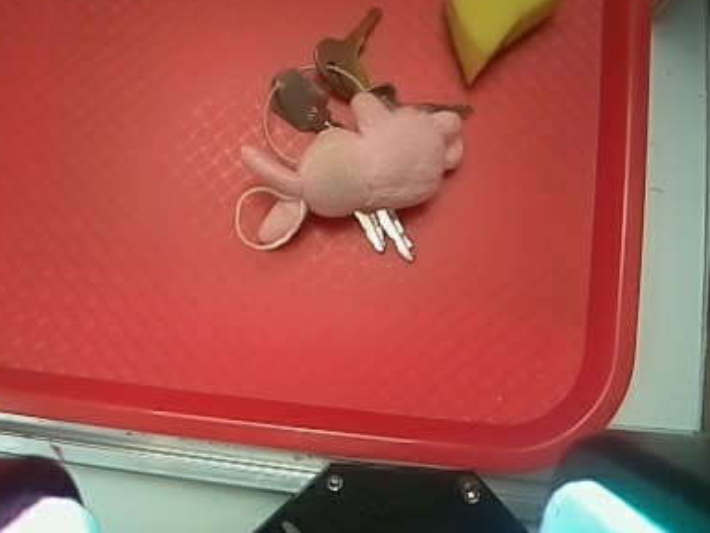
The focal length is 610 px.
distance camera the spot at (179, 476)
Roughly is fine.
about 0.29 m
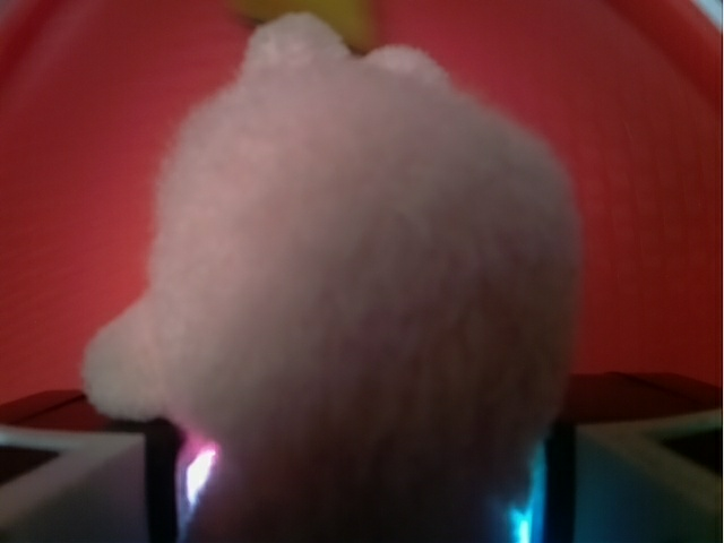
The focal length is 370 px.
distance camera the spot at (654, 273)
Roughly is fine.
about 0.12 m
